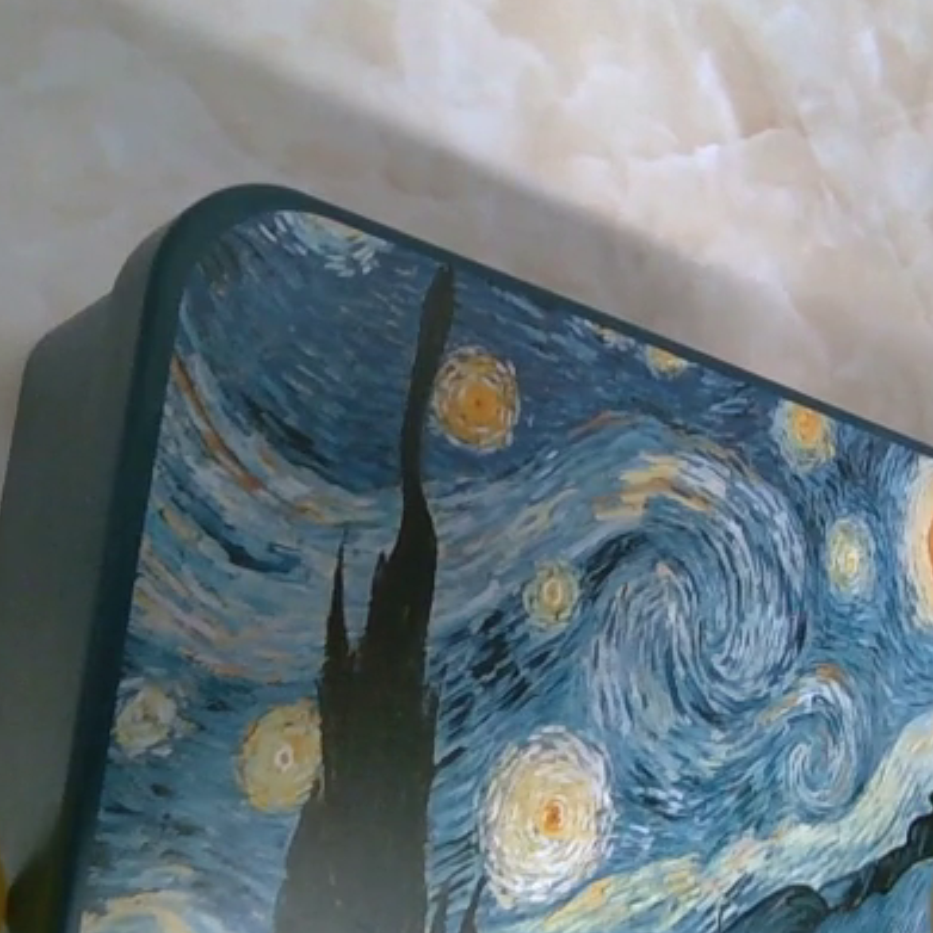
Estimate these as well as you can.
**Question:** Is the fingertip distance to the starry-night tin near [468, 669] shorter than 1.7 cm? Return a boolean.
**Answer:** false

